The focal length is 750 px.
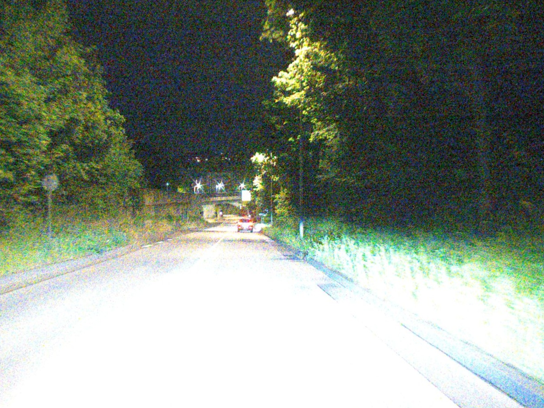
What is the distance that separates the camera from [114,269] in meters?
21.7

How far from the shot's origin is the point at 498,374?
23.0 feet

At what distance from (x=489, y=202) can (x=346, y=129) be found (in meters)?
11.7

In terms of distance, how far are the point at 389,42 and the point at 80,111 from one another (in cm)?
1118

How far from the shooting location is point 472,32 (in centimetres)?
1443

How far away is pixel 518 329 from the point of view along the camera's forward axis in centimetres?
770

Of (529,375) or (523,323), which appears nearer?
(529,375)

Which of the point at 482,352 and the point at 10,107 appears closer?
the point at 482,352

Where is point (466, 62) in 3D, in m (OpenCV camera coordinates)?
(3.39, -2.35, 13.17)

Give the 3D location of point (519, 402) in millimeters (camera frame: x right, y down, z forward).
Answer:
(2068, 1578, 6276)

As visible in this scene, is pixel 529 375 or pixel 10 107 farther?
pixel 10 107

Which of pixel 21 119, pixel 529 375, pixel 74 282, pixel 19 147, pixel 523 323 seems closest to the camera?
pixel 529 375

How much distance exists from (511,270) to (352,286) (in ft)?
15.9

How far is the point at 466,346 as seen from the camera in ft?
26.7

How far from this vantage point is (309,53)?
33185 millimetres

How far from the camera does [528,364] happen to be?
682cm

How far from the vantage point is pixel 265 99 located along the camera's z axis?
167 feet

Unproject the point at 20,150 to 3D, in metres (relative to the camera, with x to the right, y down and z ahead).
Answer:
(-6.89, -1.40, 20.45)

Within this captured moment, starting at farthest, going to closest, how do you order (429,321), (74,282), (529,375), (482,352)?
(74,282), (429,321), (482,352), (529,375)

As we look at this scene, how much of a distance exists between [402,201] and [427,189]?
104cm

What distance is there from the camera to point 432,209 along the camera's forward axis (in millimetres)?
21465

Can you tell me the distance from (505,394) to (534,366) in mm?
345

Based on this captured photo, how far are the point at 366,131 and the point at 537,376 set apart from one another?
2221cm
